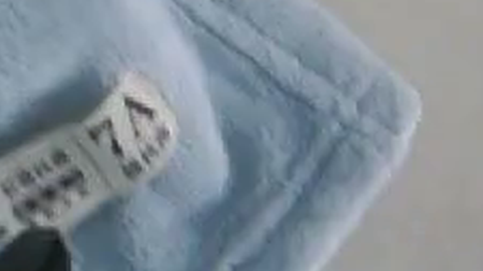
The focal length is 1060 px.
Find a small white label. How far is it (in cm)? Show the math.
Pixel: (59, 177)
Edges: (28, 143), (78, 221)
Size in pixels = sqrt((78 - 28)^2 + (221 - 143)^2) = 93 px
True size: about 2.0 cm
Distance from the camera = focal length * true size / size in pixels = 1060 * 2.0 / 93 = 22.8 cm
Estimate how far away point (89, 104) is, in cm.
23.7
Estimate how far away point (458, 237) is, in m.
0.276
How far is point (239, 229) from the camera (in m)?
0.248
